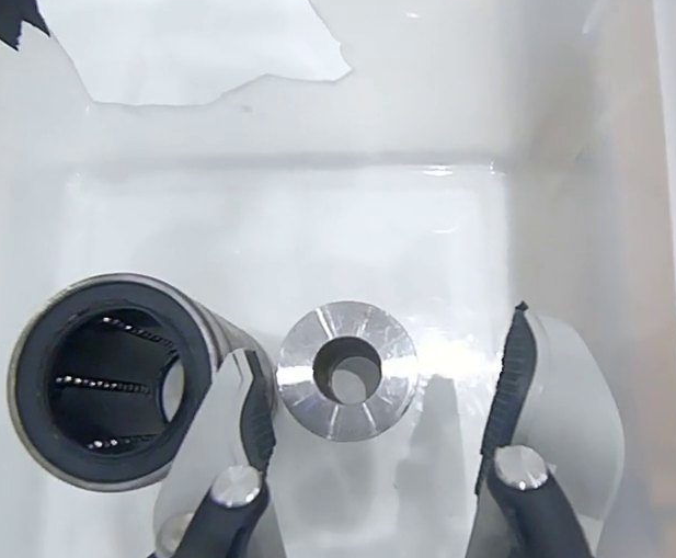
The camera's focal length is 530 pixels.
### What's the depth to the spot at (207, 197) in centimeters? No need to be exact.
Approx. 21 centimetres

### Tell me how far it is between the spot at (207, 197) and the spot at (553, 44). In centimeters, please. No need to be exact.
Approx. 13 centimetres

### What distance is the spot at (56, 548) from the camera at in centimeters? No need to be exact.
Approx. 18 centimetres

